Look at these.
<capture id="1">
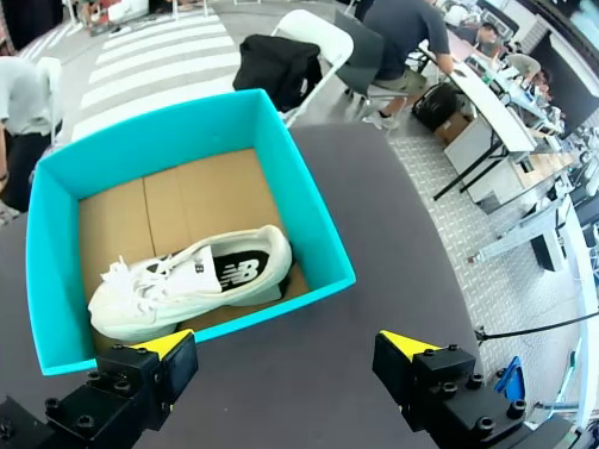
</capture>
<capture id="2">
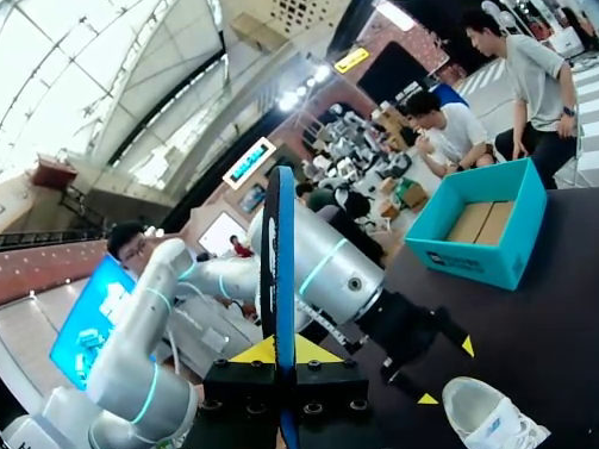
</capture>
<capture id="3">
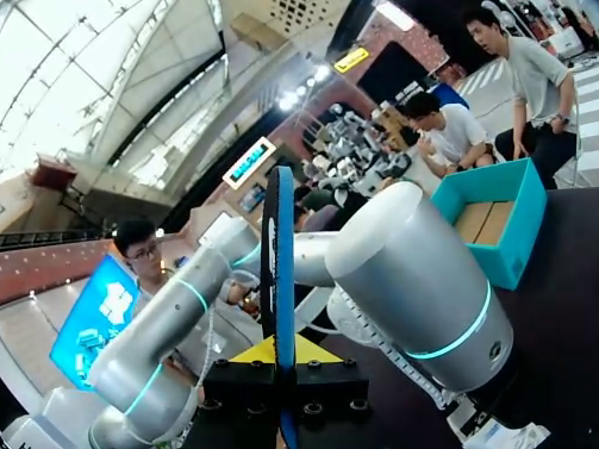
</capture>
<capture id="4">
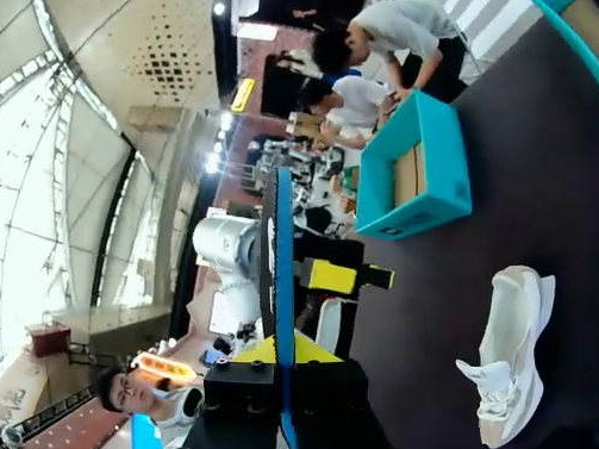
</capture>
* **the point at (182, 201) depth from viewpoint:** 268.1 inches.
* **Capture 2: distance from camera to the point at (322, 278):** 11.9 inches.
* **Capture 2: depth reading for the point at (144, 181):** 237.8 inches.
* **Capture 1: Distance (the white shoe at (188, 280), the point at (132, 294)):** 3.1 inches.
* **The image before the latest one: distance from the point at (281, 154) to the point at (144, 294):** 254.7 inches.
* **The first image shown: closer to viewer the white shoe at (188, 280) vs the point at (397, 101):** The white shoe at (188, 280).
